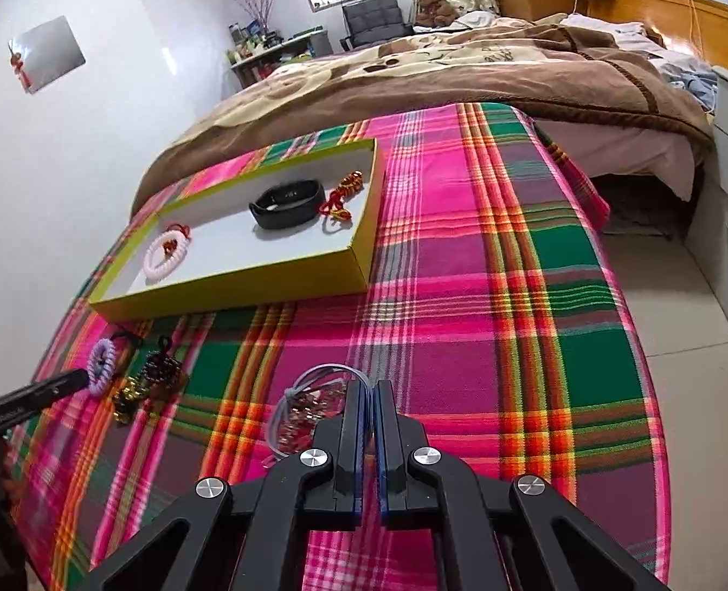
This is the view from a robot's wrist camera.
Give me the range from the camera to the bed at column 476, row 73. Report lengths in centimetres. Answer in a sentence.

The bed at column 476, row 73 appears at a camera distance of 65.4 cm.

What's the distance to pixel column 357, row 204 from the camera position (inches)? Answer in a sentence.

Relative to the camera, pixel column 357, row 204 sits at a depth of 10.0 in.

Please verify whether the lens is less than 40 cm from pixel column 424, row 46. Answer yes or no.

No

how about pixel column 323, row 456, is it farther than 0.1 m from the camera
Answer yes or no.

No

